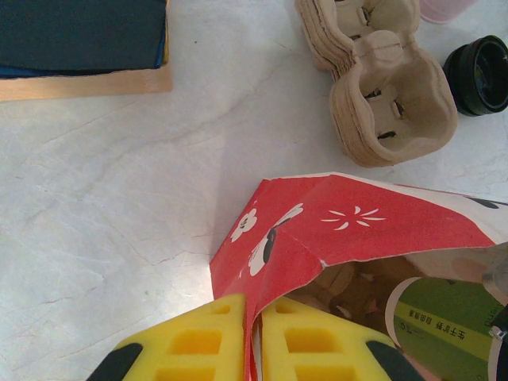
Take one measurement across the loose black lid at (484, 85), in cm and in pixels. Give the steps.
Actual size ≈ 8.7 cm
Edge pixels: (470, 43), (494, 113)
Size in pixels = √((494 - 470)² + (113 - 43)²) = 74 px
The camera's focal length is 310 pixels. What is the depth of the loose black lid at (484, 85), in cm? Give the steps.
Depth = focal length × actual size / size in pixels = 310 × 8.7 / 74 = 36.4 cm
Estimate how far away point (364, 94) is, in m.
0.327
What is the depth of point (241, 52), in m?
0.354
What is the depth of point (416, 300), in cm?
22.3
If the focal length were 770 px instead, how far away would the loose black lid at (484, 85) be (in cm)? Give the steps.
Depth = focal length × actual size / size in pixels = 770 × 8.7 / 74 = 90.5 cm
